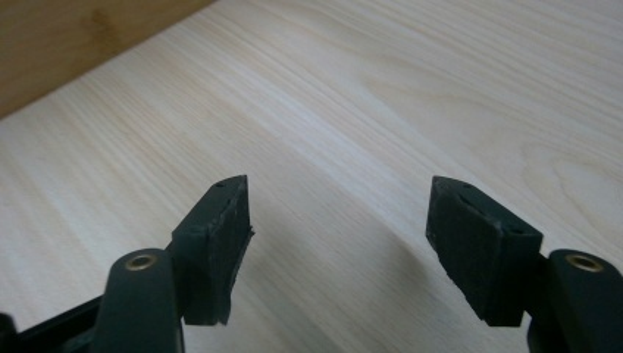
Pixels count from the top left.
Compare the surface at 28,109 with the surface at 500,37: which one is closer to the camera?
the surface at 28,109

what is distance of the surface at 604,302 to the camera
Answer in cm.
5.2 cm

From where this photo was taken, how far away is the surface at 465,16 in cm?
18.4 cm

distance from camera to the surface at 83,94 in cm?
15.1 cm

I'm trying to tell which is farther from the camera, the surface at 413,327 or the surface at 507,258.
the surface at 413,327

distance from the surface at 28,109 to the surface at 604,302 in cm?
20.7 cm

